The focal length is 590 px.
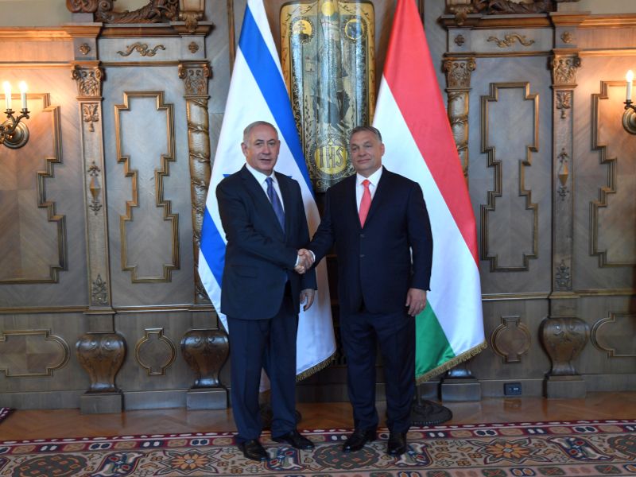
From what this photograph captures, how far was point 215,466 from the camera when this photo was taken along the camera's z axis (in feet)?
9.62

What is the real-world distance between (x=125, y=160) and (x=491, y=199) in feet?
7.90

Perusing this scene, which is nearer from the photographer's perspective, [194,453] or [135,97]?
[194,453]

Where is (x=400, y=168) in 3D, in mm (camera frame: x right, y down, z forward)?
(476, -403, 3391)

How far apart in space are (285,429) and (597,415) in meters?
1.89

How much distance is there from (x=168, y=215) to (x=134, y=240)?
280 mm

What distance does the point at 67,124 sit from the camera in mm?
3801

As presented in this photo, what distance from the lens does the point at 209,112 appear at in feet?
12.4

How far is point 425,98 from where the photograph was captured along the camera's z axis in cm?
341

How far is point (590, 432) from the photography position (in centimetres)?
322

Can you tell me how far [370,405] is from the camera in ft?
10.0

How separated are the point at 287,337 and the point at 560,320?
194 cm

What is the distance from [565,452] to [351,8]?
9.40ft

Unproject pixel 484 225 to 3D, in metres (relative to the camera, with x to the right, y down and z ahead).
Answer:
(1.10, -0.09, 3.88)

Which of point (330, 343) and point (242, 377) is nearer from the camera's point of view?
point (242, 377)

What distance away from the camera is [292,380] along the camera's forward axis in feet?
10.2

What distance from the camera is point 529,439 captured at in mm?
3141

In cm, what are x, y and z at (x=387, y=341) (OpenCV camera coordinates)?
(35, 52, 293)

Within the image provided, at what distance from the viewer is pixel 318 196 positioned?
3.84 m

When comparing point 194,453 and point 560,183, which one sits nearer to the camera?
point 194,453

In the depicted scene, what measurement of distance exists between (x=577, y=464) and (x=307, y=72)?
2.69 meters
